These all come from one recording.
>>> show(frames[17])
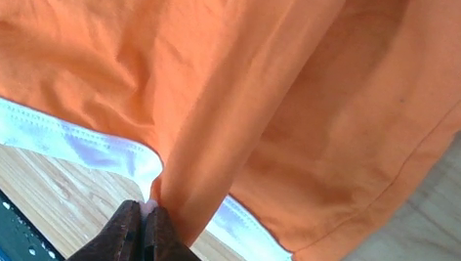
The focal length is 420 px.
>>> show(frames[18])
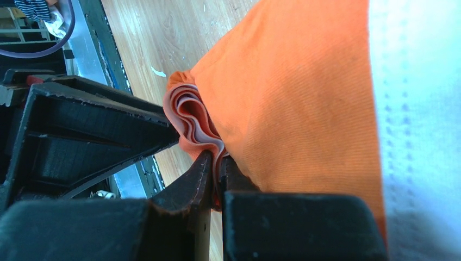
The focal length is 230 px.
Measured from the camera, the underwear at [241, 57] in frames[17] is 13 cm away.
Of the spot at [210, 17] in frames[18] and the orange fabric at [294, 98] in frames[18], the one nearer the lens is the orange fabric at [294, 98] in frames[18].
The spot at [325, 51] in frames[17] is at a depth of 15 cm.
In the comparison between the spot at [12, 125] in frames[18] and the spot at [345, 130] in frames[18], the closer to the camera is the spot at [345, 130] in frames[18].
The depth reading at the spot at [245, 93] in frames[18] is 10 cm.
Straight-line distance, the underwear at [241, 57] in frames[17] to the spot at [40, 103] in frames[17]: 11 cm.
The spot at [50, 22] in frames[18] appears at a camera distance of 71 cm.
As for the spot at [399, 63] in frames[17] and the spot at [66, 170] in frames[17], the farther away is the spot at [66, 170] in frames[17].
